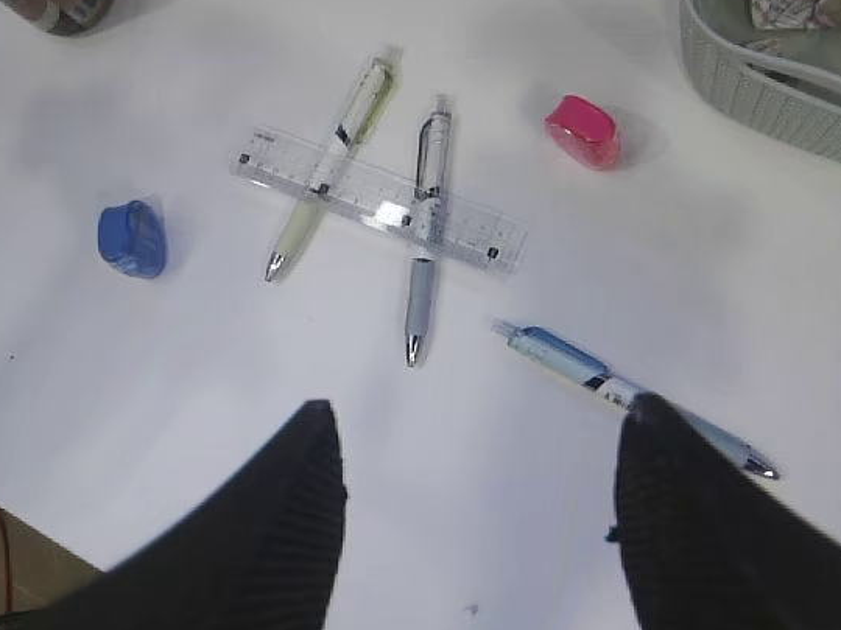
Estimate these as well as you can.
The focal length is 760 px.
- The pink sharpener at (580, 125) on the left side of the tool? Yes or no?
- no
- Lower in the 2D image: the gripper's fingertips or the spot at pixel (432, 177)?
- The gripper's fingertips are lower in the 2D image.
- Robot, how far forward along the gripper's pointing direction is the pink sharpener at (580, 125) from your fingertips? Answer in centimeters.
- Around 27 centimeters forward.
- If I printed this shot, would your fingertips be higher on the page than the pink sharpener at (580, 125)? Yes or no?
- No.
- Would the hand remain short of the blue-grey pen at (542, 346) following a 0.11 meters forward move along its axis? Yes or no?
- yes
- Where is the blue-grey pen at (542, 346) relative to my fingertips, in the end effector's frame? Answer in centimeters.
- It's 4 centimeters to the right, 12 centimeters down and 22 centimeters forward.
